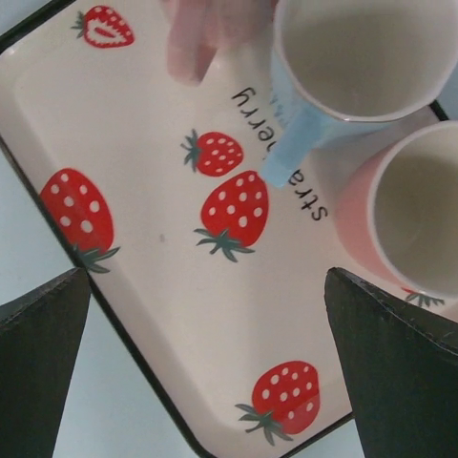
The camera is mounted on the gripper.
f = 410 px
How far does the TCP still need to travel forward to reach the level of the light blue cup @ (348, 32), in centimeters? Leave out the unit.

16.1

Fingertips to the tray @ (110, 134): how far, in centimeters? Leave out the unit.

18.6

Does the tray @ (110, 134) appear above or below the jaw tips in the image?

above

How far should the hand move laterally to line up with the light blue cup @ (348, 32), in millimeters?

right: 83

